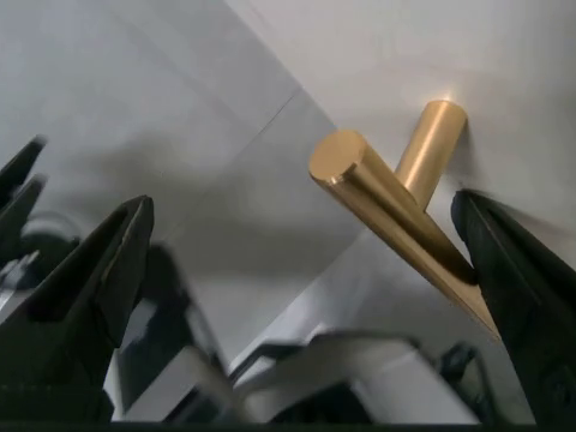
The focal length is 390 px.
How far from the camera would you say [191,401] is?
0.494 meters

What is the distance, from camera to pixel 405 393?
734mm

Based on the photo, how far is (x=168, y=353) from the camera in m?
0.626

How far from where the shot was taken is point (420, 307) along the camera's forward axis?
80.8cm

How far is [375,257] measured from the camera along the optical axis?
3.055 feet

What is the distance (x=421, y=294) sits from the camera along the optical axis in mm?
814

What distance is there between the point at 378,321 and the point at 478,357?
214mm

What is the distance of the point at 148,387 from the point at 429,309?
53.9 centimetres

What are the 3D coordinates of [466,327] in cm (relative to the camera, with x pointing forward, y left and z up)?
(73.2, -32.7, -20.4)

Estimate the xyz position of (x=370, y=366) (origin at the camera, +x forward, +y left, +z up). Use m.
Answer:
(0.795, -0.165, -0.302)

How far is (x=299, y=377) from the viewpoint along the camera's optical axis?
78.3cm

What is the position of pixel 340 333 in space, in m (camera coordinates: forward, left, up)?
(0.857, -0.113, -0.253)

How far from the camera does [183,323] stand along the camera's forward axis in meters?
0.647

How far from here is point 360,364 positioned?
796 millimetres
